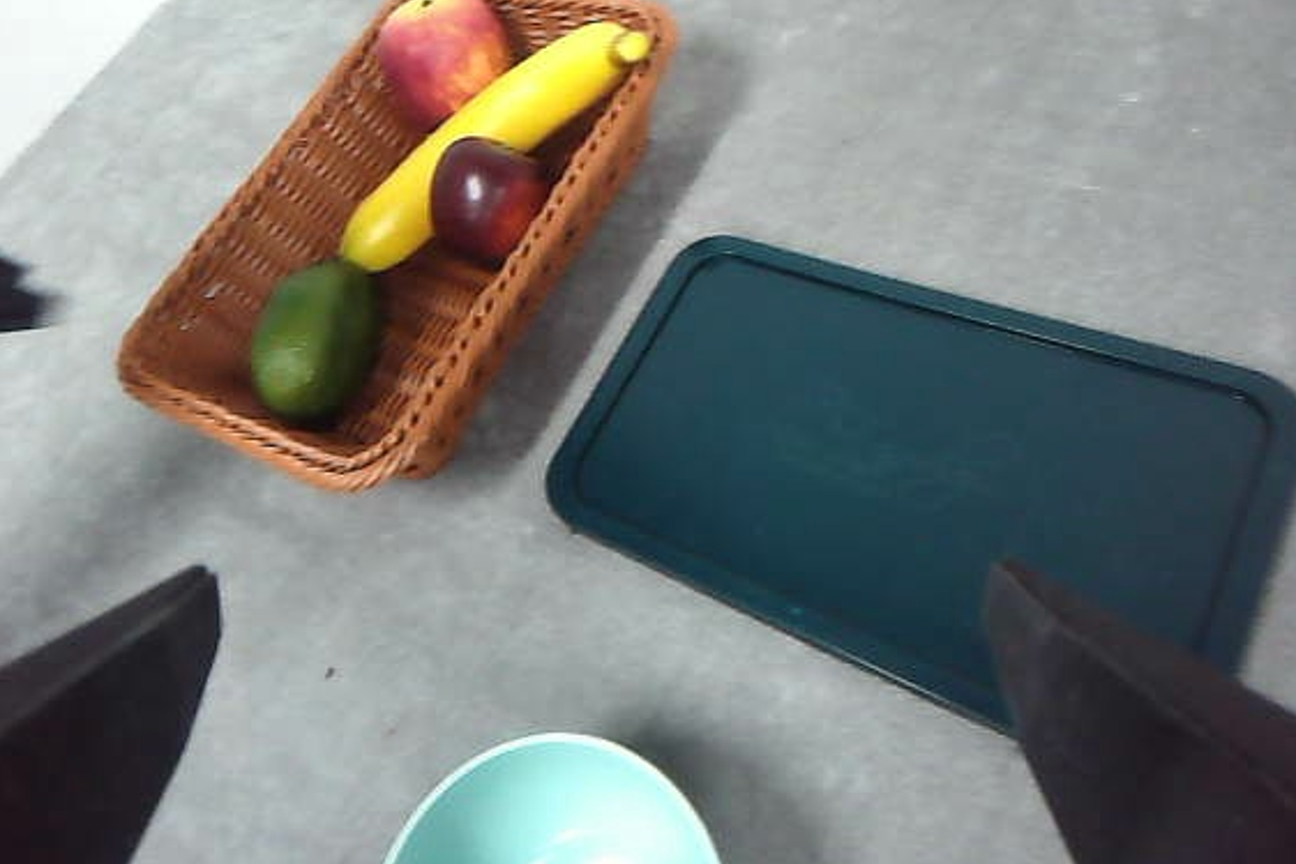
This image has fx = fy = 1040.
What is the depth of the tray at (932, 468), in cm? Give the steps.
Physical size ≈ 26.8 cm
Edge pixels: (582, 412), (1263, 585)
Size in pixels = √((1263 − 582)² + (585 − 412)²) = 703 px
Distance from the camera = focal length × physical size ÷ size in pixels = 1040 × 26.8 ÷ 703 = 39.6 cm
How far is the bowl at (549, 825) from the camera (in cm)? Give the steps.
Physical size ≈ 9.5 cm
Edge pixels: (411, 817), (697, 817)
Size in pixels = 697 − 411 = 286 px
Distance from the camera = focal length × physical size ÷ size in pixels = 1040 × 9.5 ÷ 286 = 34.5 cm
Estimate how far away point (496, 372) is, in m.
0.499
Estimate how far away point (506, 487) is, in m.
0.477
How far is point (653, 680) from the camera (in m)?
0.407
